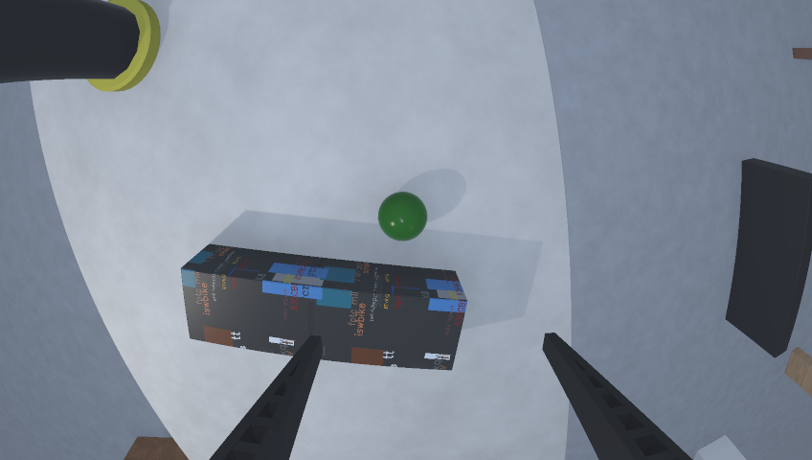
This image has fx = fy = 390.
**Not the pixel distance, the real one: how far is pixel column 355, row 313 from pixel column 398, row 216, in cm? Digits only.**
8.2

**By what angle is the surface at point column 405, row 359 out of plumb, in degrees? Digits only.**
90

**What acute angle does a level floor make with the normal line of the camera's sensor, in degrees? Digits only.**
72

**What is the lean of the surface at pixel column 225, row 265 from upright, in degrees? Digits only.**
0

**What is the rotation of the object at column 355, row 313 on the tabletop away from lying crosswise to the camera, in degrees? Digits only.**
7

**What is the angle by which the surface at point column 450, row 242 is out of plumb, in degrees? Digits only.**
90

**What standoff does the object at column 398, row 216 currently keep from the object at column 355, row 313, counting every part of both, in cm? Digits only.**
3.1

